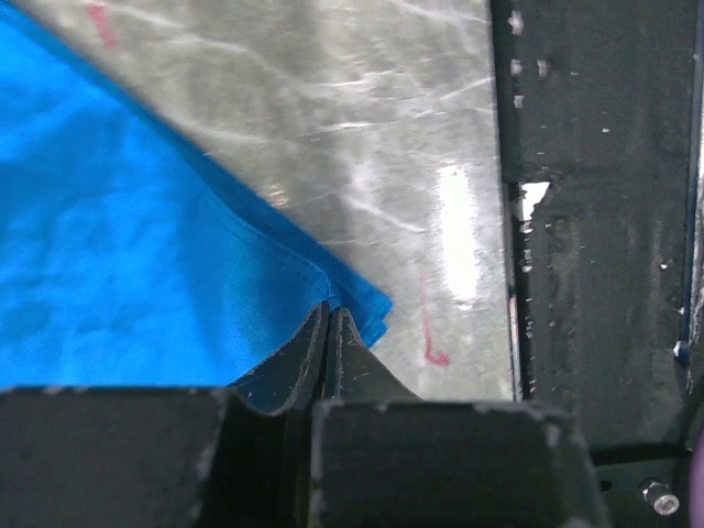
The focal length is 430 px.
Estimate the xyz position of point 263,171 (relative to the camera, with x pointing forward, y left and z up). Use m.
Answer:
(0.157, 0.032, 0.035)

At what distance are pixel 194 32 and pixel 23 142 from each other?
7.3 centimetres

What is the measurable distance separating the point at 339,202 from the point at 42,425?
13.4 centimetres

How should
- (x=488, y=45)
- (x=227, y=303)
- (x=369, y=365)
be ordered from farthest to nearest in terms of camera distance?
(x=227, y=303), (x=488, y=45), (x=369, y=365)

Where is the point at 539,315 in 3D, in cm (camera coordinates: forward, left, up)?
(17.0, -7.5, -1.9)

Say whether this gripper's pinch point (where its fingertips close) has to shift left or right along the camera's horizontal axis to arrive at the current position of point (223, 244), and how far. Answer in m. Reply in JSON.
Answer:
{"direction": "left", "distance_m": 0.042}

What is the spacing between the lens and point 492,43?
0.144m

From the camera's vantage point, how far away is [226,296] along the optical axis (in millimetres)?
168

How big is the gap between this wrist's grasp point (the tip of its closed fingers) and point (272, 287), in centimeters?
3.1

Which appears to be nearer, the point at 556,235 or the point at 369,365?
the point at 369,365

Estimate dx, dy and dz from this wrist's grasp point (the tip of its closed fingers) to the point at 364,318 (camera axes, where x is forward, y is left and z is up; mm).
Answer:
(20, -11, -3)

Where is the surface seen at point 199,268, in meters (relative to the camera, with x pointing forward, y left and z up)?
(0.165, 0.058, -0.001)

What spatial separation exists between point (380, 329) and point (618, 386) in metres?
0.103

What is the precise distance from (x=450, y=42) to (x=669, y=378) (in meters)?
0.158

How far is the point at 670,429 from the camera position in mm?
180

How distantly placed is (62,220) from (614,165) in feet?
0.668

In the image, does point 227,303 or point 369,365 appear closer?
point 369,365

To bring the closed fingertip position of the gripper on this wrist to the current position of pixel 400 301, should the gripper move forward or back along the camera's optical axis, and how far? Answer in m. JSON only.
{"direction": "forward", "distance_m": 0.021}

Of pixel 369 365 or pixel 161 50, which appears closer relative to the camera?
pixel 369 365

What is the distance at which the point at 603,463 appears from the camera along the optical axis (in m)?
0.183

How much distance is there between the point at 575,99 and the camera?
0.483 ft

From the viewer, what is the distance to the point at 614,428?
0.182m

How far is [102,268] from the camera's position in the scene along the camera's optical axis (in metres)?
0.165

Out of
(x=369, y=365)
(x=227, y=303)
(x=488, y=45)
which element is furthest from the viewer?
(x=227, y=303)

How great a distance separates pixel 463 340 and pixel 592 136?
0.291 ft

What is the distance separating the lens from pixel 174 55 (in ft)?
0.482

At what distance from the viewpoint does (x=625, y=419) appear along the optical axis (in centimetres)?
18.0
